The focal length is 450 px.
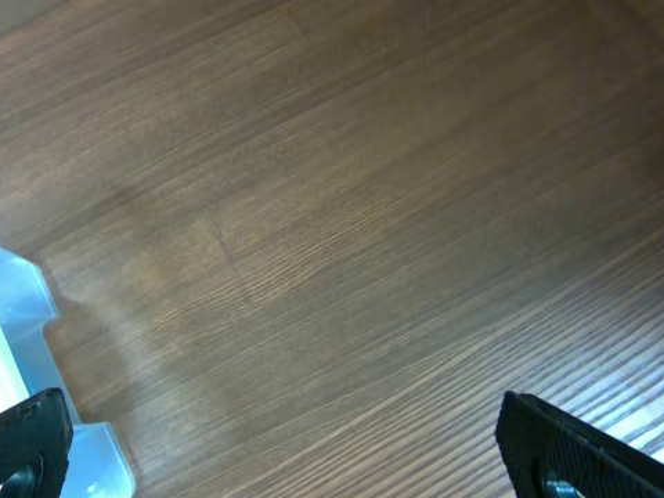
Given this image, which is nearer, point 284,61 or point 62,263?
point 62,263

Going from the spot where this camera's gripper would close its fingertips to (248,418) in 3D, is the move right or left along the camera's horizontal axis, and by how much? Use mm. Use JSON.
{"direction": "left", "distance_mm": 62}

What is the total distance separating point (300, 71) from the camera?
43.5 cm

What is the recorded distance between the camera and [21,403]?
77 mm

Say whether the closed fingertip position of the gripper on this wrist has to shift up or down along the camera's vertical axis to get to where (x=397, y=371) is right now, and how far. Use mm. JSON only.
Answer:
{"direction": "down", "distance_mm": 67}

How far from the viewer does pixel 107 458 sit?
34.2cm

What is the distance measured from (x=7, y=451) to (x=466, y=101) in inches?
17.24

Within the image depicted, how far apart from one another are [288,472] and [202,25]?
428 mm

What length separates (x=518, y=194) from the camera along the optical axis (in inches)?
16.21

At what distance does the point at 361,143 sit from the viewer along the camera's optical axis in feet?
1.38

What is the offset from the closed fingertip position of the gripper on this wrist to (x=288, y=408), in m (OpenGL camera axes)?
(-0.028, -0.098, -0.276)

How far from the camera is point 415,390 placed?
1.231 feet

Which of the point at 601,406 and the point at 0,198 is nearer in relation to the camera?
the point at 601,406

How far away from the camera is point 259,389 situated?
37.3 centimetres

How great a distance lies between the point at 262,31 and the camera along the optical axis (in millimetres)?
444

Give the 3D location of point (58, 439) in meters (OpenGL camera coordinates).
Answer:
(-0.055, -0.038, -0.086)

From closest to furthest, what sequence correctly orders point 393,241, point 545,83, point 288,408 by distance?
point 288,408, point 393,241, point 545,83

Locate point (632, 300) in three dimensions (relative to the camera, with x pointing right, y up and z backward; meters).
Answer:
(0.250, -0.043, -0.394)

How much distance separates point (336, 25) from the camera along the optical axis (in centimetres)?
44.6

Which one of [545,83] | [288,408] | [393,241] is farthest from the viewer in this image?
[545,83]

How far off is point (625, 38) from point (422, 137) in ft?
0.72

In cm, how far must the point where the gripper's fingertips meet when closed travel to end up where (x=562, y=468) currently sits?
5.0

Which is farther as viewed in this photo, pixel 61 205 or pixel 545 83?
pixel 545 83

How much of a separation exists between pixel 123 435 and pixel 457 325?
0.29 m

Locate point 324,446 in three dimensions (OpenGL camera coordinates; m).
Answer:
(-0.007, -0.160, -0.365)

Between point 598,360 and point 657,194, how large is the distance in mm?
157

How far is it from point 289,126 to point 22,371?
0.31 metres
